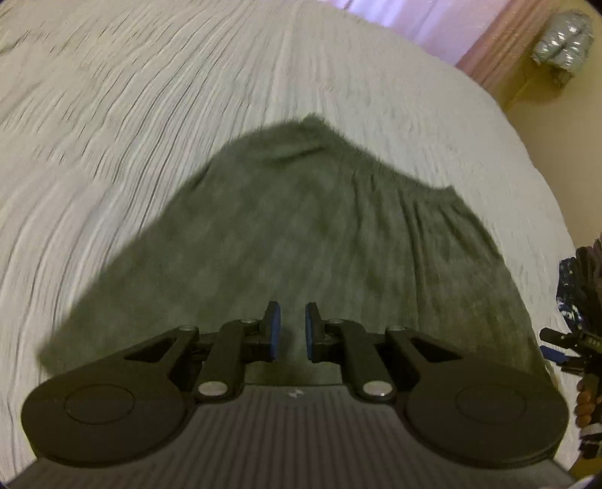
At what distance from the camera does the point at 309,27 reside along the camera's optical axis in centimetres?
51.9

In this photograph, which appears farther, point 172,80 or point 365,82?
point 365,82

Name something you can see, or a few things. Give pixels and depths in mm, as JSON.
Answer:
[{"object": "olive-green garment", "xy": [301, 241], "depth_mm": 219}]

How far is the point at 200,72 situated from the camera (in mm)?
302

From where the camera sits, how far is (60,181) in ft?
0.578

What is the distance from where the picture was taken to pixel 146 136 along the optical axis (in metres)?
0.230

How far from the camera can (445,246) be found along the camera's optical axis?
0.948 feet

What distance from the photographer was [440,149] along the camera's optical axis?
44.2 centimetres

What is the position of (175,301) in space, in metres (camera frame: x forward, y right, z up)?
(0.169, -0.080, -0.036)

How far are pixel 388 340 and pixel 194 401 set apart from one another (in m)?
0.063

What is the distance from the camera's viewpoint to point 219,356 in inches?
3.00

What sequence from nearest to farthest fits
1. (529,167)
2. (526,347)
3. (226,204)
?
(226,204) → (526,347) → (529,167)

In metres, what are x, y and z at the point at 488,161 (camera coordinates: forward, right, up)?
(0.538, 0.463, 0.206)

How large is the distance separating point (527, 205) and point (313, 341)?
2.486 ft

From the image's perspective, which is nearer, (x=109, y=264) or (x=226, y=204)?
(x=109, y=264)

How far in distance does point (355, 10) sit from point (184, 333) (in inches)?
67.59

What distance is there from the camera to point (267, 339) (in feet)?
0.317

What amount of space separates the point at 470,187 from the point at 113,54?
0.623 m
